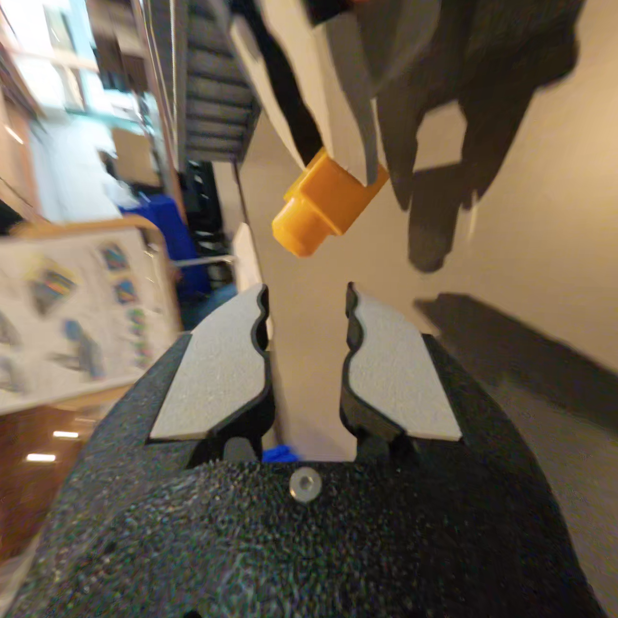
Input: Estimate the camera's range to the surface at (509,395). Write numbers in words.
Output: one hundred forty-three millimetres
Input: depth of the surface at (17,481)
Write numbers in words.
Output: three thousand seven hundred thirty-three millimetres
Input: What is the depth value of the surface at (107,345)? Write numbers in words.
Output: four hundred seventy-nine millimetres
Input: Work out how far the surface at (152,421) is from the camera's viewpoint. Write numbers in words.
Output: sixty-four millimetres
